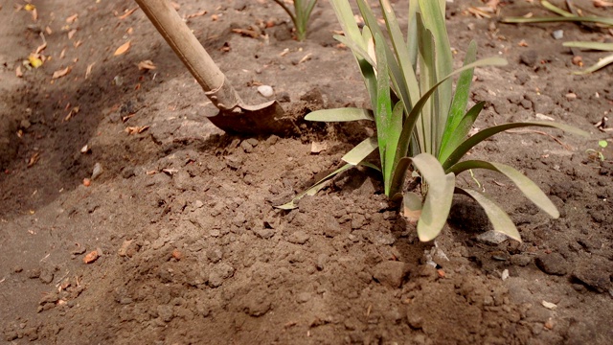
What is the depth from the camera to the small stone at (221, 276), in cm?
155.1
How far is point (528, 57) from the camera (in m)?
2.518
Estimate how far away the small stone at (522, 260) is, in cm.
148.5
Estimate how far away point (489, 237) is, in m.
1.547
